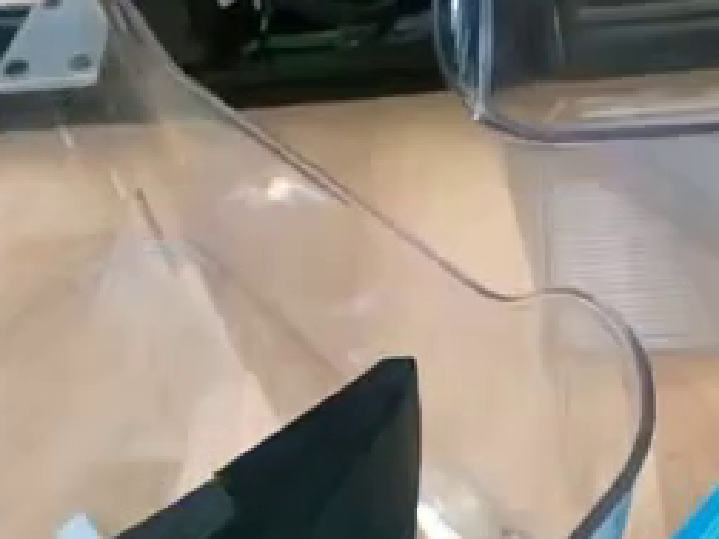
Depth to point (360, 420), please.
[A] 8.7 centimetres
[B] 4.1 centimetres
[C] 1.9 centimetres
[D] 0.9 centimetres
[A]
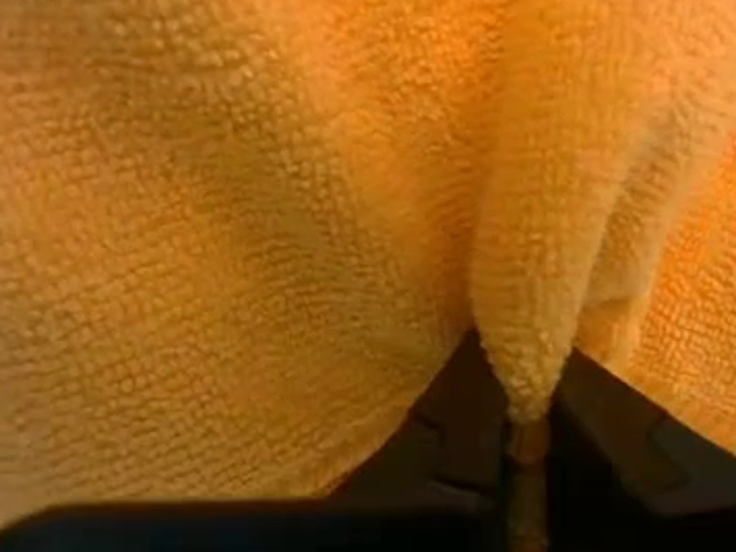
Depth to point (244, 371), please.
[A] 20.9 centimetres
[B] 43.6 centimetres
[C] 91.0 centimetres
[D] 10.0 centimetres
[D]
